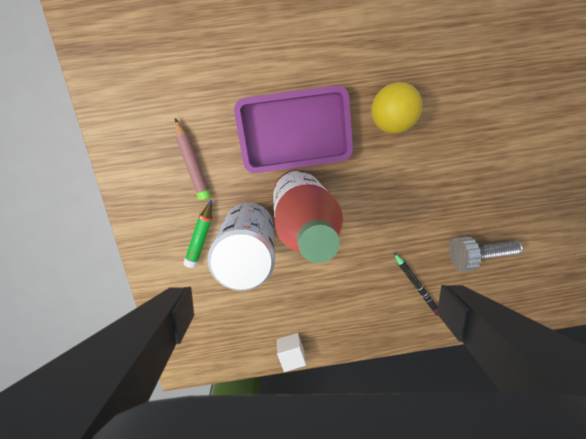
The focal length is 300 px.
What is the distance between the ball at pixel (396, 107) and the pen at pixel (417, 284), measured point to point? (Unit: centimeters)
25.6 centimeters.

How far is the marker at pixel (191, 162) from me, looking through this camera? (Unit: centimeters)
36.8 centimeters.

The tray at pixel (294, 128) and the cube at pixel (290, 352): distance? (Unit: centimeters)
31.0 centimeters.

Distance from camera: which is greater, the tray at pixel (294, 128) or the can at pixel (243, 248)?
The tray.

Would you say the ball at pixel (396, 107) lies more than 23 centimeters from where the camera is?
Yes.

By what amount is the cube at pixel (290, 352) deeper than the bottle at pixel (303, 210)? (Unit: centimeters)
18.8 centimeters.

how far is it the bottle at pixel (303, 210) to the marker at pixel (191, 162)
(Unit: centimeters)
19.1 centimeters.

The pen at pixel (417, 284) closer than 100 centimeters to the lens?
Yes.

